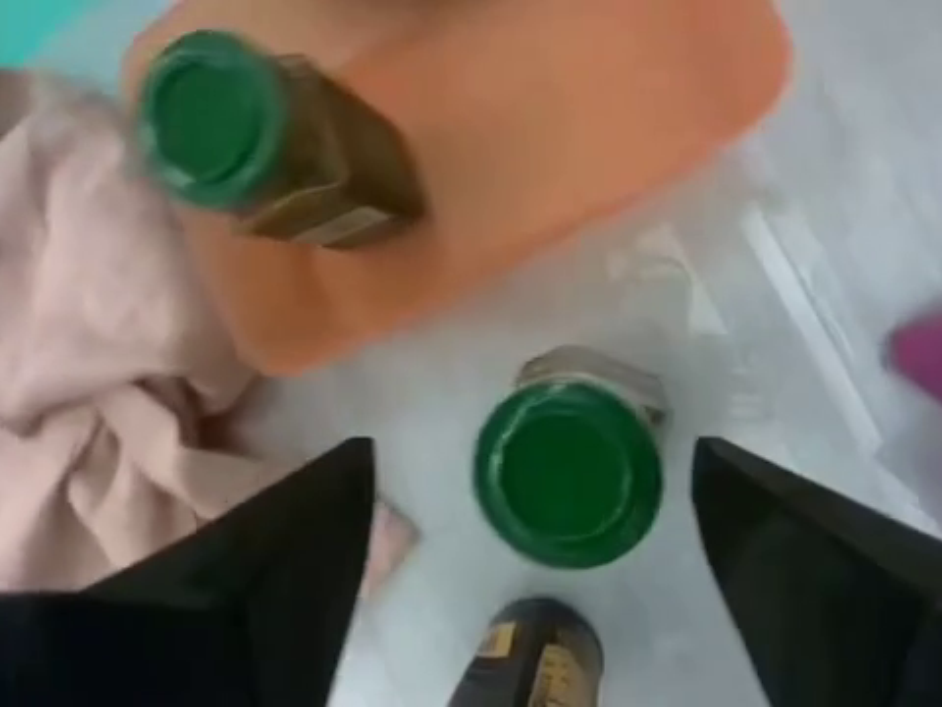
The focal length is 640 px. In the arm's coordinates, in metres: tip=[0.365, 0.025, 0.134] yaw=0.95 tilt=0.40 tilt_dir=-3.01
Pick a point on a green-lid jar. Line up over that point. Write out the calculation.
Green-lid jar: at (568, 472)
Going straight down, the gripper lands at: (571, 437)
Gap right in the image ≈ -0.001 m
Gap up in the image ≈ -0.008 m
Image right, in the arm's axes = (cos(yaw), sin(yaw)) = (cos(0.95), sin(0.95)) = (0.582, 0.813)
Image up, in the arm's axes = (-sin(yaw), cos(yaw)) = (-0.813, 0.582)
Move = gap right × image right + gap up × image up = -0.001 × (0.582, 0.813) + (-0.008) × (-0.813, 0.582) = (0.006, -0.005) m
Goal = tip + move = (0.365, 0.025) + (0.006, -0.005) = (0.371, 0.020) m
Distance to move = √(0.006² + (-0.005)²) = 0.008 m
Lined up already (within 0.02 m)? 0.008 < 0.02, so yes
